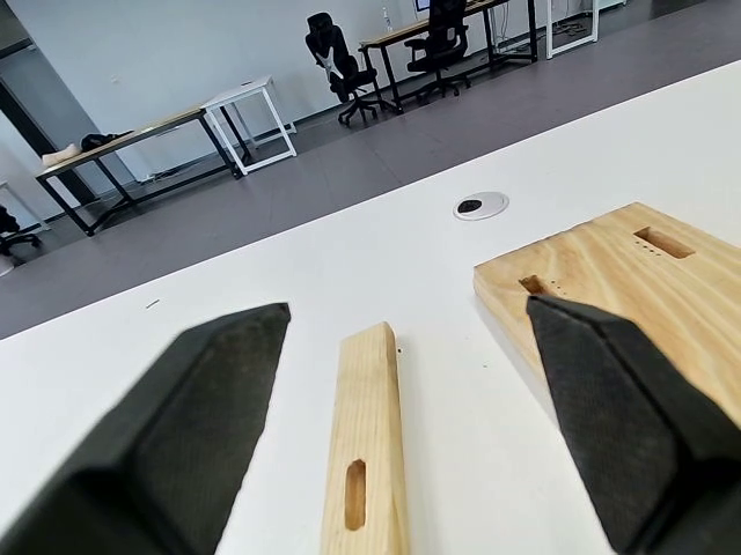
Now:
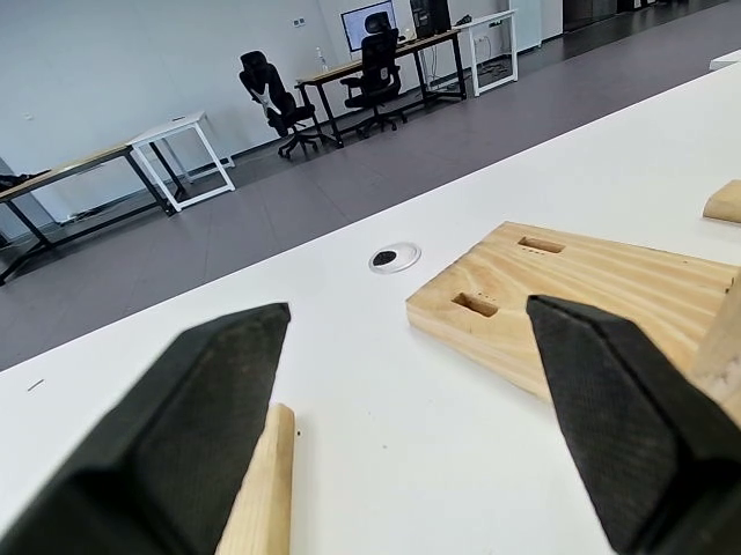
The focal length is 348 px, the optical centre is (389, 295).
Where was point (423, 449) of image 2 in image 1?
[523, 370]
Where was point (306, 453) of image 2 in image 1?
[407, 368]
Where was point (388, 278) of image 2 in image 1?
[473, 225]
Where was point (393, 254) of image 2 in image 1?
[478, 203]
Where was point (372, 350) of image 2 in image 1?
[464, 288]
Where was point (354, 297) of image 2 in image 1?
[442, 242]
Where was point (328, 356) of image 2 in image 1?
[420, 291]
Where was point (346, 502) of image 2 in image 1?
[450, 407]
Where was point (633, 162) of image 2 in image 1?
out of view
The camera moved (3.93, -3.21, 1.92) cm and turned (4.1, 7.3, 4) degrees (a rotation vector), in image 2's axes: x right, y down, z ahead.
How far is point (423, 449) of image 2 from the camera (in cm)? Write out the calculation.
Match in image 1: (523, 370)
Lens distortion: small
With the camera's turn undone = (523, 370) rotated by (-4.1, -7.3, -4) degrees = (482, 385)
Shift in y = 385 − 449 = -64 px
Pixels from centre = 385 − 295 = 90 px
Depth = (focal length × move down − pixels from centre × move ahead) / shift = (348 × (-3.21) − 90 × 1.92) / (-64) = (-1117.08 − 172.8) / (-64) = -1289.88 / (-64) = 20.2 cm
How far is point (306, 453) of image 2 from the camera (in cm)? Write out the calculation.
Match in image 1: (407, 368)
Lens distortion: small
With the camera's turn undone = (407, 368) rotated by (-4.1, -7.3, -4) degrees = (369, 395)
Shift in x = 369 − 306 = 63 px
Pixels from centre = 369 − 389 = -20 px
Depth = (focal length × move right − pixels from centre × move ahead) / shift = (348 × 3.93 − (-20) × 1.92) / 63 = (1367.64 − (-38.4)) / 63 = 1406.04 / 63 = 22.3 cm
